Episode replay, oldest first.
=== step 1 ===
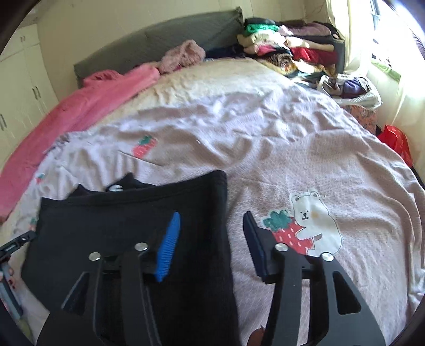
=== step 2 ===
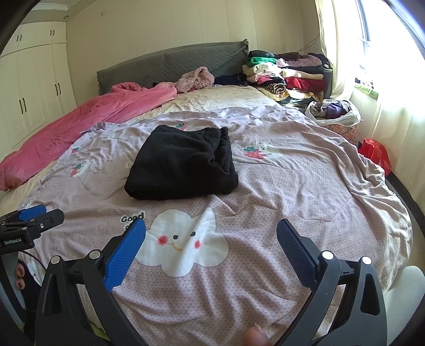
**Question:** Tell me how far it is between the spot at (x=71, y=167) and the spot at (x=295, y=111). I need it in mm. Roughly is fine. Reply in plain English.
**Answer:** The spot at (x=71, y=167) and the spot at (x=295, y=111) sit about 940 mm from each other.

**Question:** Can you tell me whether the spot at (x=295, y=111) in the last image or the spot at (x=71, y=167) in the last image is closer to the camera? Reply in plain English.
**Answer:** Looking at the spot at (x=295, y=111) in the last image and the spot at (x=71, y=167) in the last image, the camera sits closer to the spot at (x=71, y=167) in the last image.

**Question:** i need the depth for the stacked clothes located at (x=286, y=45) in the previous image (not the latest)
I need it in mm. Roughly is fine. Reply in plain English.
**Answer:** The stacked clothes located at (x=286, y=45) in the previous image (not the latest) appears at a camera distance of 949 mm.

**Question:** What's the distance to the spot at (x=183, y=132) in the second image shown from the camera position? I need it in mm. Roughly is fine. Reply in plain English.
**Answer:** The range from the camera to the spot at (x=183, y=132) in the second image shown is 398 mm.

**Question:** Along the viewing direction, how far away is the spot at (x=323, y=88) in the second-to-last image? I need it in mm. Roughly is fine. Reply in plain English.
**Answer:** The depth of the spot at (x=323, y=88) in the second-to-last image is 891 mm.

